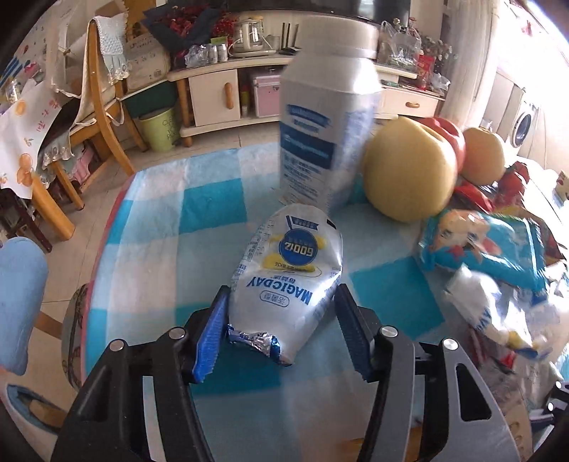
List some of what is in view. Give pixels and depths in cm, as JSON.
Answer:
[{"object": "white pouch", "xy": [288, 274], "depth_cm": 11.0}]

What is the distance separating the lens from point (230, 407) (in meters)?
0.086

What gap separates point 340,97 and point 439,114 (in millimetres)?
1837

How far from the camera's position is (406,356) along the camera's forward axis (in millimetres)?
60

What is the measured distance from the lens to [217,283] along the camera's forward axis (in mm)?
132

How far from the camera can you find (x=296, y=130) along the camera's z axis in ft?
0.370

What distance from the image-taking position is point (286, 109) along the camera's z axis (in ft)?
0.349

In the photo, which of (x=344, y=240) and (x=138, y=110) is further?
(x=138, y=110)

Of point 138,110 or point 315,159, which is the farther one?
point 138,110

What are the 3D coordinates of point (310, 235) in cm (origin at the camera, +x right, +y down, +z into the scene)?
(1.4, 0.0, 12.6)

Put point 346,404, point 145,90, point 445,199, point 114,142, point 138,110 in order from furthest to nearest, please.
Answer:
point 138,110
point 145,90
point 114,142
point 445,199
point 346,404

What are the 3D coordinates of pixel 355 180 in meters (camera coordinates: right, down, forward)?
(0.049, -0.038, 0.146)

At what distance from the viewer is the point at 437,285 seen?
0.421ft

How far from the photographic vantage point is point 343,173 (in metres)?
0.127

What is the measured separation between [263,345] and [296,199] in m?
0.101

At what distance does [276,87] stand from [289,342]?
1120mm

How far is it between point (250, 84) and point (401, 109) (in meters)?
0.987

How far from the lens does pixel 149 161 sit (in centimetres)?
102.0
